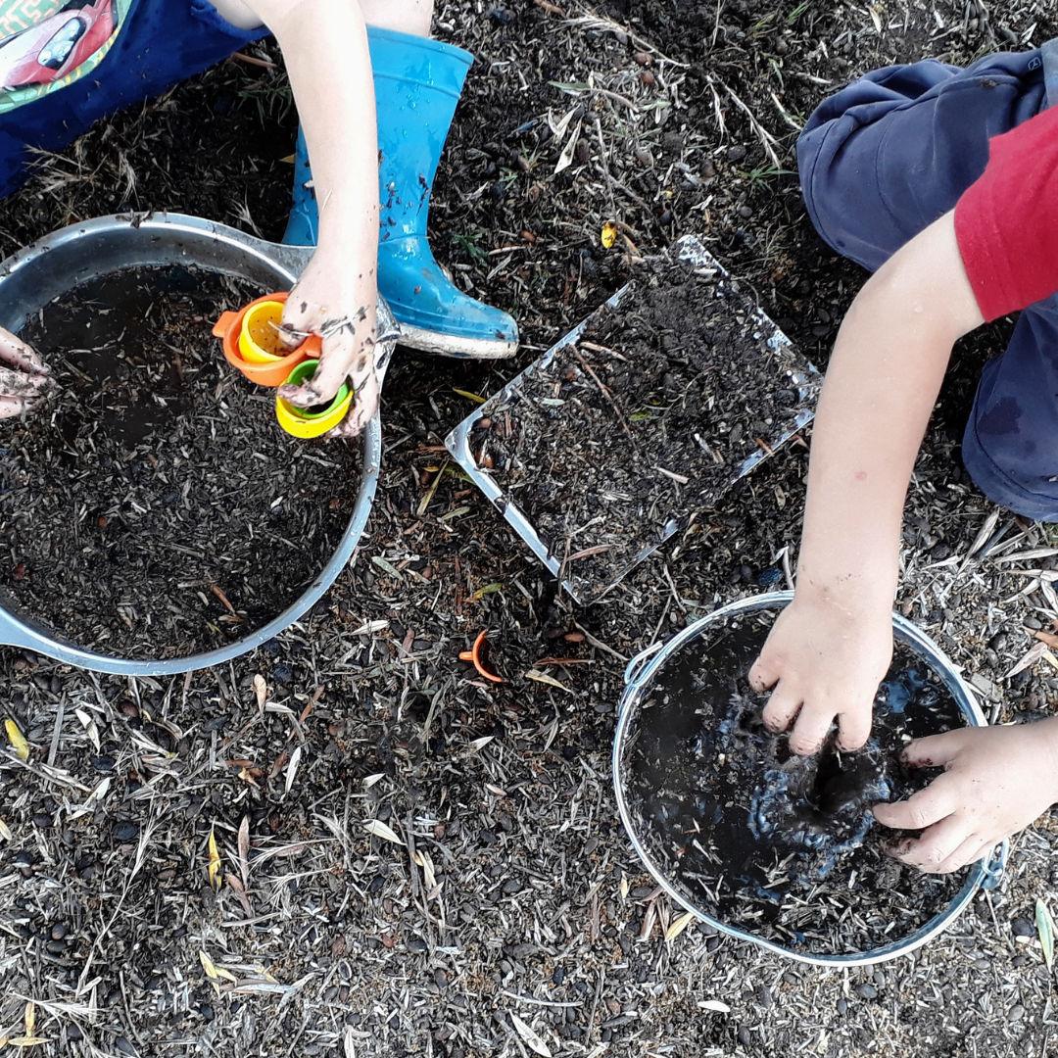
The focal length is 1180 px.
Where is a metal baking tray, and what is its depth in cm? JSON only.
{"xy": [670, 527], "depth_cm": 86.4}
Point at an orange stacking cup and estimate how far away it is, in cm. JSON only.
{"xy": [263, 342], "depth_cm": 70.8}
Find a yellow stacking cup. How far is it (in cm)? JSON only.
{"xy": [312, 418], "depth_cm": 70.4}
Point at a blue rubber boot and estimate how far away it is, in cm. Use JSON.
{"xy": [408, 200], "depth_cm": 84.4}
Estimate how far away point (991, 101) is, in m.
0.749
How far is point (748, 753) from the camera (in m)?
0.802
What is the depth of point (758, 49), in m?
0.909
